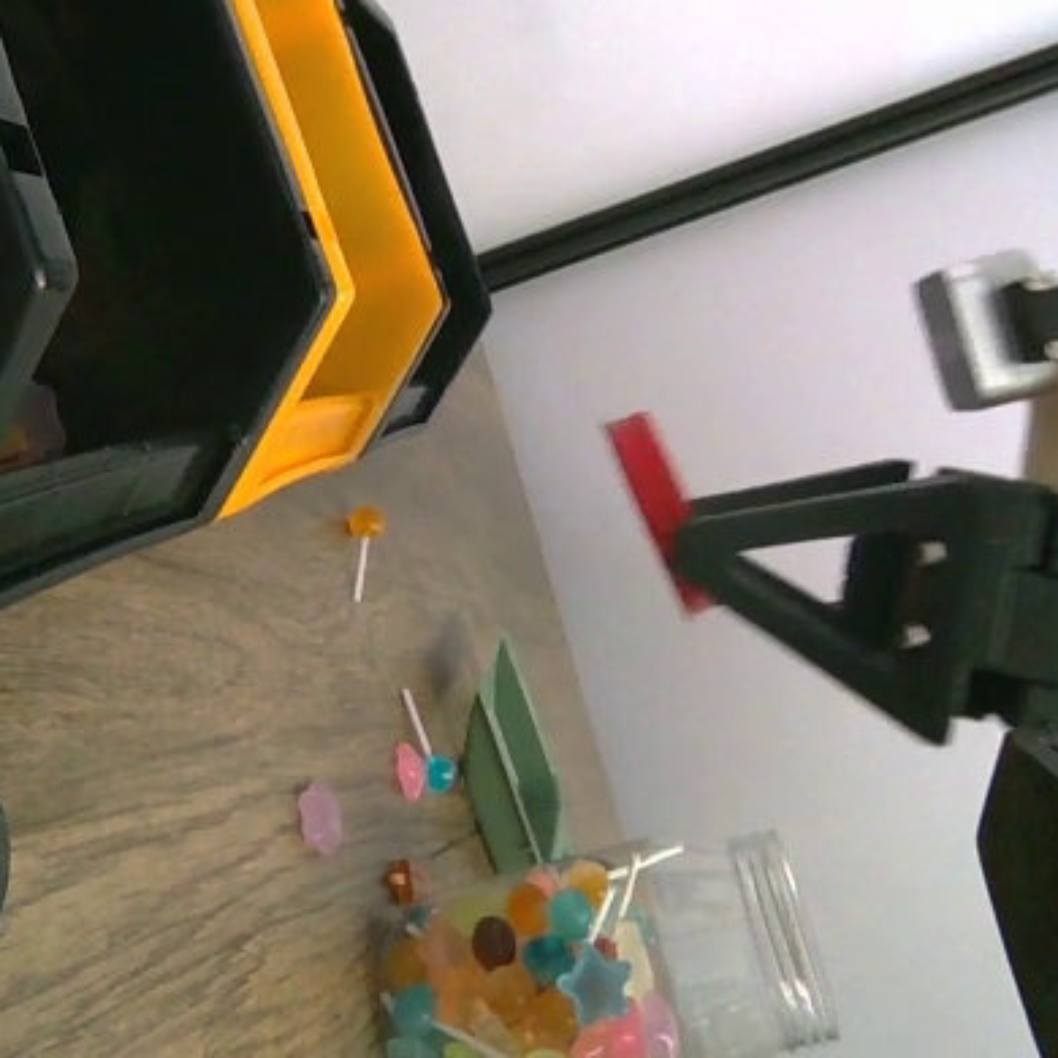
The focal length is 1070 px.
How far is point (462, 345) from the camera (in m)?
0.47
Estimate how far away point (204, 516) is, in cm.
24.1
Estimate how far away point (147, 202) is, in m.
0.25
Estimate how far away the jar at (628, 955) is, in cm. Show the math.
Physical size ≈ 13.0 cm
Opposite edges: (380, 976), (810, 941)
Size in pixels = sqrt((810 - 380)^2 + (976 - 941)^2) = 431 px
Depth = focal length * physical size / size in pixels = 1070 * 13.0 / 431 = 32.3 cm
